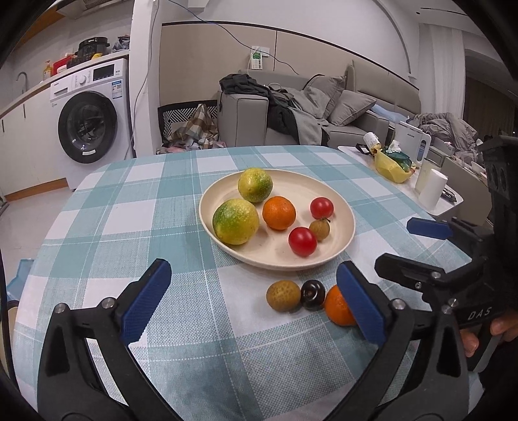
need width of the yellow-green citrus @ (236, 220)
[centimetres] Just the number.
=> 4.8
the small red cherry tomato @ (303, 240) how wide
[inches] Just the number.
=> 1.1
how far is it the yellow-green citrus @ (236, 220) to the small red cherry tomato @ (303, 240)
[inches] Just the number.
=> 2.7
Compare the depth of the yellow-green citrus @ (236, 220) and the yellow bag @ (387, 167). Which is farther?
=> yellow bag
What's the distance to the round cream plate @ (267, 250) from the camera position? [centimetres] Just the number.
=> 21.2
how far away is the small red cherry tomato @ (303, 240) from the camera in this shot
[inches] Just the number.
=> 7.6
